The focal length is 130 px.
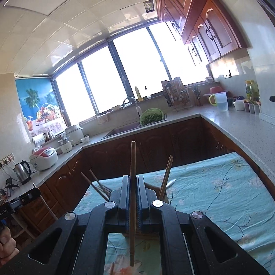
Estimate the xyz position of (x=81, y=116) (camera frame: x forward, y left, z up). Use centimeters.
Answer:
(235.1, 109.3, 42.6)

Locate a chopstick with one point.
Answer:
(133,190)

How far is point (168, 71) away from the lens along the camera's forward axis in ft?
6.376

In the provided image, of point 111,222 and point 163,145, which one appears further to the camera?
point 163,145

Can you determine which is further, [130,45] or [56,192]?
[130,45]

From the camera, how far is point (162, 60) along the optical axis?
188.3 centimetres

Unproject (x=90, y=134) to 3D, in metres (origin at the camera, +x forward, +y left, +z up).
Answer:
(2.223, 0.843, 0.068)

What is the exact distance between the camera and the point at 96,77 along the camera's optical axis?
2.107 m

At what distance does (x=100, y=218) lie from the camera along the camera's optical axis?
62 mm

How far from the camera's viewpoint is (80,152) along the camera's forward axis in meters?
1.459

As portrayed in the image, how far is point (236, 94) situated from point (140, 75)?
151.4 centimetres

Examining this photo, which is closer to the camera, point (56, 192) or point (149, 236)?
point (149, 236)

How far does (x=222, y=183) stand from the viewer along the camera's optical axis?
0.350m

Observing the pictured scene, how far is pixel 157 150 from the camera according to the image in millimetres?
1346

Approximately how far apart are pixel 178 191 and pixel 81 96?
238.6 centimetres

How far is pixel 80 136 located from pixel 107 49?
1580mm

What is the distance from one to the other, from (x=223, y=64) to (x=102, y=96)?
2021mm

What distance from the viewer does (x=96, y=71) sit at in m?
2.056
